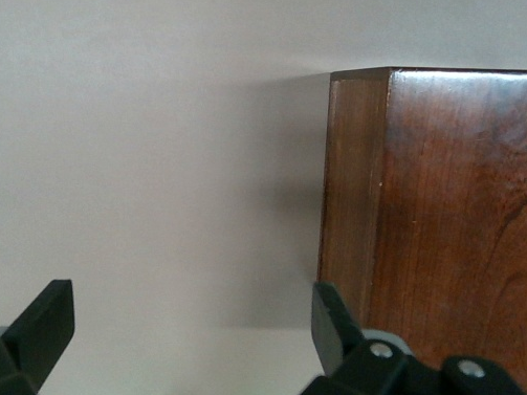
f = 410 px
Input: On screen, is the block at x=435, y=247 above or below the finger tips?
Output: The block at x=435, y=247 appears above the finger tips in the camera image.
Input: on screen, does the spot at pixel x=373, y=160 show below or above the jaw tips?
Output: In the 2D image, the spot at pixel x=373, y=160 is above the jaw tips.
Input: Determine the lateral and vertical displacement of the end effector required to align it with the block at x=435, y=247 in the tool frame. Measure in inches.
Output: Move the gripper 9.0 inches right and 2.3 inches down.
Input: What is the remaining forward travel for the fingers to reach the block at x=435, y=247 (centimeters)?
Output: Looks like 23.9 centimeters.
